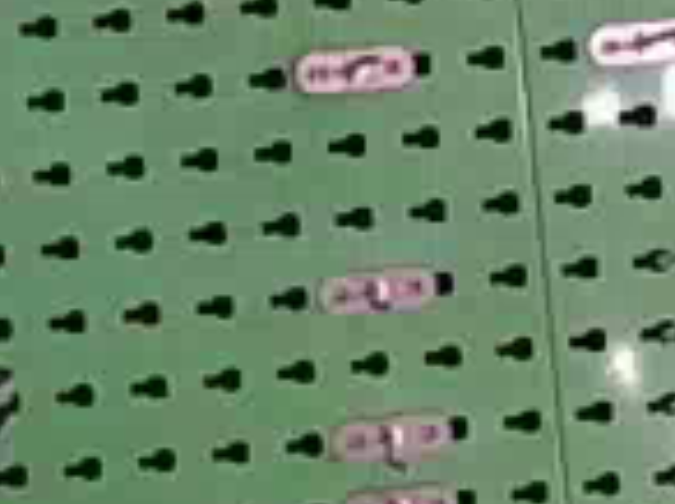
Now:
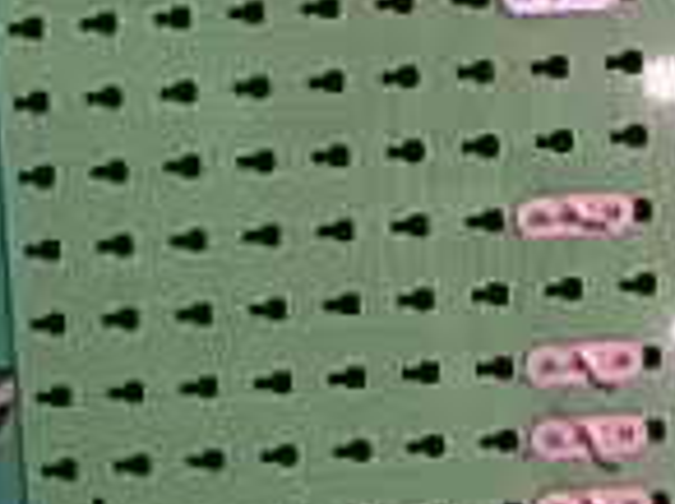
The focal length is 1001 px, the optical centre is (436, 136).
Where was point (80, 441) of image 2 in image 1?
out of view
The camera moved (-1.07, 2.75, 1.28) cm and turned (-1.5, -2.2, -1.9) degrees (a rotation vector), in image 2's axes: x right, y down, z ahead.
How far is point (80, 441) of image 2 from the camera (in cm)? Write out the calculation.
In image 1: out of view, so can't triangulate
Estimated depth ≈ 70.4 cm
